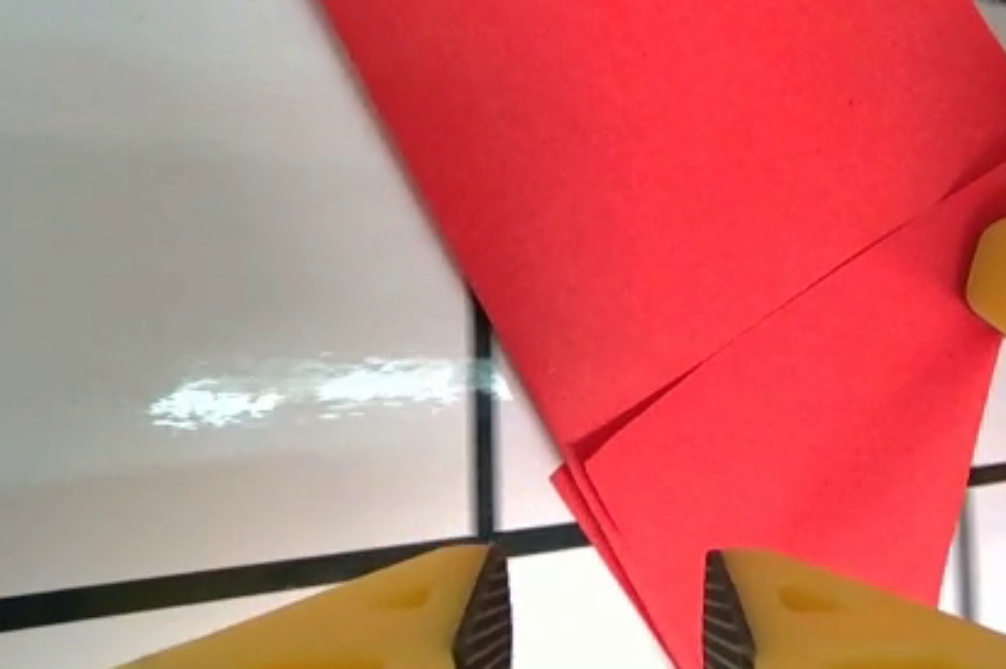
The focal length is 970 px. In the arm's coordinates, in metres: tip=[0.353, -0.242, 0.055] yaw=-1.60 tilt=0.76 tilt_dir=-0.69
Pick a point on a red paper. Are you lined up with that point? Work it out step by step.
Red paper: at (704, 111)
Going straight down, the gripper lands at: (429, 518)
Gap right in the picture ≈ 0.042 m
Gap up in the picture ≈ 0.062 m
Picture right, in the arm's axes = (cos(yaw), sin(yaw)) = (cos(-1.60), sin(-1.60)) = (-0.029, -1.000)
Picture up, in the arm's axes = (-sin(yaw), cos(yaw)) = (1.000, -0.029)
Move = gap right * picture right + gap up * picture up = 0.042 * (-0.029, -1.000) + 0.062 * (1.000, -0.029) = (0.061, -0.044) m
Goal = tip + move = (0.353, -0.242) + (0.061, -0.044) = (0.414, -0.286) m
Length of the move = sqrt(0.061^2 + (-0.044)^2) = 0.075 m
Lined up (within 0.02 m)? 0.075 >= 0.02, so no
